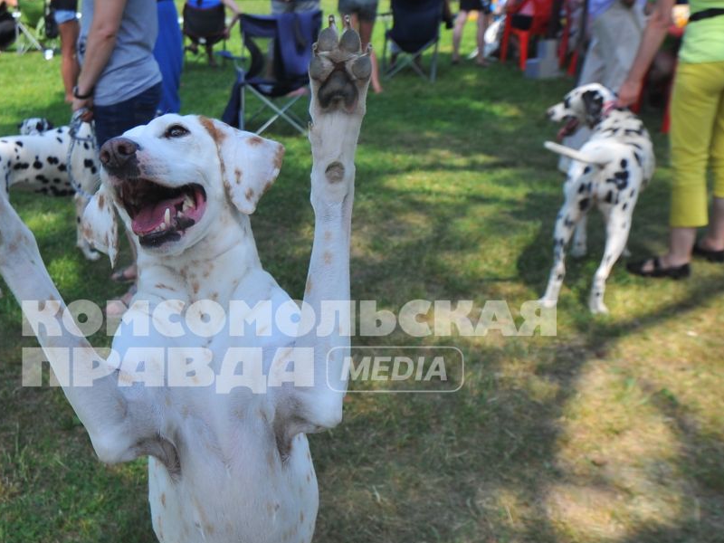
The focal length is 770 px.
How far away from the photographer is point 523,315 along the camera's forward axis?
537 cm

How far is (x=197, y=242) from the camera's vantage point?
69.2 inches

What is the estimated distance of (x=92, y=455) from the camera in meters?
3.65

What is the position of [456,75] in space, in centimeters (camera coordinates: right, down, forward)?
(127, -287, 1244)

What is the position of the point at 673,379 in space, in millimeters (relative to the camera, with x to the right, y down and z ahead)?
(1707, 642, 4791)

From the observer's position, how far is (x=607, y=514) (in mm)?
3676

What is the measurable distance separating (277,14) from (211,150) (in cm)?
821

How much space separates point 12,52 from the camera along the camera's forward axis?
524 inches

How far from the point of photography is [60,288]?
5.38 metres

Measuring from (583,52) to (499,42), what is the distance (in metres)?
3.61

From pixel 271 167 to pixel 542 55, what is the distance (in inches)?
433

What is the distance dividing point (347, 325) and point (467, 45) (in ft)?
48.0

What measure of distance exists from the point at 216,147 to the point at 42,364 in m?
2.91

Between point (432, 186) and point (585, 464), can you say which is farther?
point (432, 186)

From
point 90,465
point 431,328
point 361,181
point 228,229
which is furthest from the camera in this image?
point 361,181

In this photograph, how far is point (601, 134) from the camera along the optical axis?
5519 millimetres

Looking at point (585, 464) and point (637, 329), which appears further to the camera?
point (637, 329)

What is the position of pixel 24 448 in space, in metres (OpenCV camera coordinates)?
(-1.72, 0.90, 3.64)

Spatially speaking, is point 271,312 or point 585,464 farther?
point 585,464

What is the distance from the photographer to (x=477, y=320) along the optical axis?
526cm

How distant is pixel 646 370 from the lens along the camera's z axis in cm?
487

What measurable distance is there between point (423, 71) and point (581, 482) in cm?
963

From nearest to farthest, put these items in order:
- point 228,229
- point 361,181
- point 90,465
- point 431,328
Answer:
point 228,229, point 90,465, point 431,328, point 361,181
